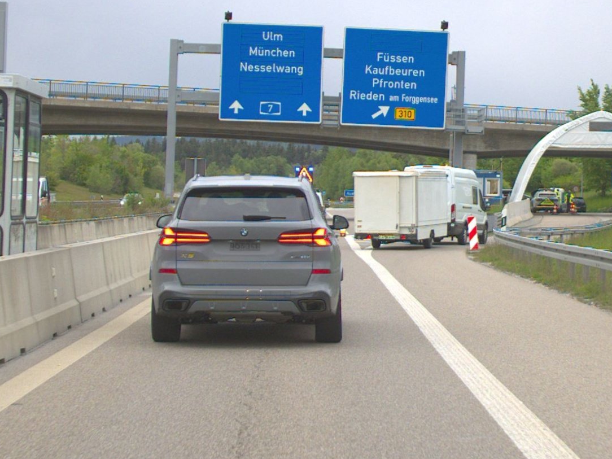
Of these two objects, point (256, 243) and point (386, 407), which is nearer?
point (386, 407)

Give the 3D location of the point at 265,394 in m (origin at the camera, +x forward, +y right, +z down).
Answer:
(14.93, -0.31, 1.27)

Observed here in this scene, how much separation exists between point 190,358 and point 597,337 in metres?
5.28

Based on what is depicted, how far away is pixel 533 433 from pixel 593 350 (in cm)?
730

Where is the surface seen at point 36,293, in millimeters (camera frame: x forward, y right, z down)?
(19103, -2649, 625)

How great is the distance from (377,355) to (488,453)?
7.01 meters

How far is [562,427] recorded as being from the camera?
12.9 m

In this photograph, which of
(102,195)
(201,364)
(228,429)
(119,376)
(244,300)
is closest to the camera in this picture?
(228,429)

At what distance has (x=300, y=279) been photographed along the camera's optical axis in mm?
18868

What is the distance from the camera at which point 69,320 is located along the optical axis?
21028 millimetres

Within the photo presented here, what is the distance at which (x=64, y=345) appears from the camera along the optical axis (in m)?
19.7

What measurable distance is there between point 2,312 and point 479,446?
6320 mm

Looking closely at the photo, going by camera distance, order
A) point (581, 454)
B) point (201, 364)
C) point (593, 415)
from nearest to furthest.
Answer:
1. point (581, 454)
2. point (593, 415)
3. point (201, 364)

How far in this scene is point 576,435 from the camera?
12520mm

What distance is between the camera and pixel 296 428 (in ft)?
41.8

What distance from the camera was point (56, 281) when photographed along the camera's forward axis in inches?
806

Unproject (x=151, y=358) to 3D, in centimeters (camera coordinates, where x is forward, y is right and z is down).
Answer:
(1823, -146, 120)

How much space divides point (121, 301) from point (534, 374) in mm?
9889

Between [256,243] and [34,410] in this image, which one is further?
[256,243]

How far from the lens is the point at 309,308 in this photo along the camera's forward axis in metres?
18.9

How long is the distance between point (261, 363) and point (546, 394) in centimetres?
355

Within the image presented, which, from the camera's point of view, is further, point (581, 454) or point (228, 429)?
point (228, 429)

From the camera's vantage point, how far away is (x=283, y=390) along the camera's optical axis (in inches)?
602
